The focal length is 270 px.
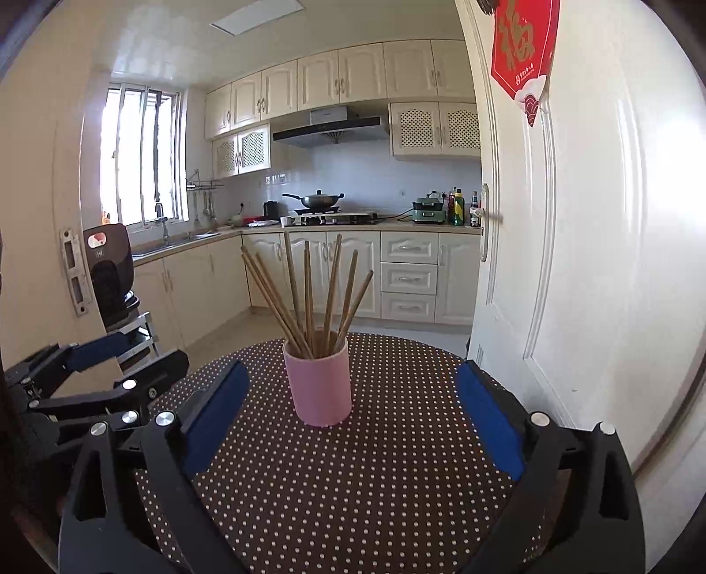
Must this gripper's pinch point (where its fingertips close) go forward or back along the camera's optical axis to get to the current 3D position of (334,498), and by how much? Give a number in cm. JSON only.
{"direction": "forward", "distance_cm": 8.6}

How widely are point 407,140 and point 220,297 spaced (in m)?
1.85

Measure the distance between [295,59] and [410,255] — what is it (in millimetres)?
1910

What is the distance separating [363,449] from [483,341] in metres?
0.65

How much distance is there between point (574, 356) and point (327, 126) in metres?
2.02

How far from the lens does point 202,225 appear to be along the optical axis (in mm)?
2309

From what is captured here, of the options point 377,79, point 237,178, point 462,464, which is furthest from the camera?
point 237,178

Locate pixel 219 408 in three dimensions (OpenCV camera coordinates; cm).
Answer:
(-5.2, 4.7, 8.9)

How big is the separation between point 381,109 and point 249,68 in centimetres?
128.1

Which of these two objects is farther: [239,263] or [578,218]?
[239,263]

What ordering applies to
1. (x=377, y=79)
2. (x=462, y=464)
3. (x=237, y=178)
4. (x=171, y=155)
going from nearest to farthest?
(x=462, y=464)
(x=377, y=79)
(x=171, y=155)
(x=237, y=178)

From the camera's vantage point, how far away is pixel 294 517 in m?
0.19

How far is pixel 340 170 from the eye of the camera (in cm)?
224.6

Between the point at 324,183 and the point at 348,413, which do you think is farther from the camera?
the point at 324,183

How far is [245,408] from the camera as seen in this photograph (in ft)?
1.13

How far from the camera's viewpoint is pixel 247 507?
7.63 inches

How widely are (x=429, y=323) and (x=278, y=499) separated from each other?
72.34 inches

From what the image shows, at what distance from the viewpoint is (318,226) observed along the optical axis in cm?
193.5

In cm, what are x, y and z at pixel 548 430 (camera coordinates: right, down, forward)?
(6.4, 4.6, 6.2)

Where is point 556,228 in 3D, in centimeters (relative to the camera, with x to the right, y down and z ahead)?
(36.3, -10.5, 37.6)

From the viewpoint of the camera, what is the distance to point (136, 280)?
3.951 ft

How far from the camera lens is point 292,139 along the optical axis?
192.2 cm

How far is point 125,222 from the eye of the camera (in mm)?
1575

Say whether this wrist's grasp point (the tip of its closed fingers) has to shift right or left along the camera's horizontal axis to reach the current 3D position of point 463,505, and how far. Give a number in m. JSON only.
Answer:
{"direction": "right", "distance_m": 0.109}

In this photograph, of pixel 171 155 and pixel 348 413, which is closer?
pixel 348 413

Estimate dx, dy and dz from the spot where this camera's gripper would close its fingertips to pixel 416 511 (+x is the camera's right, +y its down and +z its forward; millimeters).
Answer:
(61, 180, 63)

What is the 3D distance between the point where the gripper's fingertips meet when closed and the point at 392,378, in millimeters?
309
